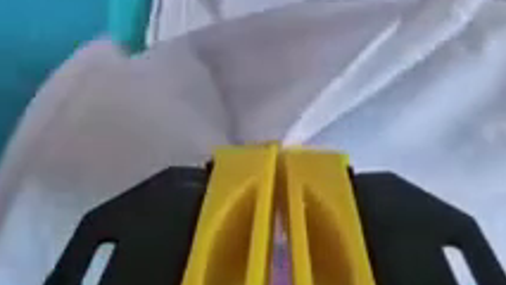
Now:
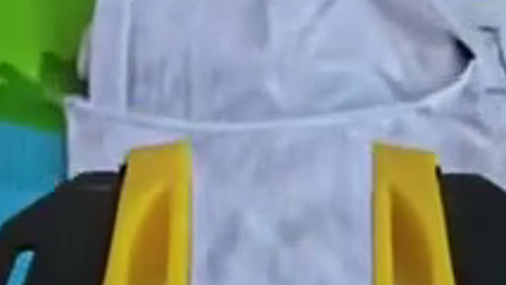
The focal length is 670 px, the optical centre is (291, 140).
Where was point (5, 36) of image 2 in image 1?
out of view
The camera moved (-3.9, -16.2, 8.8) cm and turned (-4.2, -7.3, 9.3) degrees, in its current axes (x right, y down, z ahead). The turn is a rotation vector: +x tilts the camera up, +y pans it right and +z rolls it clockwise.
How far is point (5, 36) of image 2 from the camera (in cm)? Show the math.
Match in image 1: out of view, so can't triangulate
Depth by eye ~ 38.5 cm
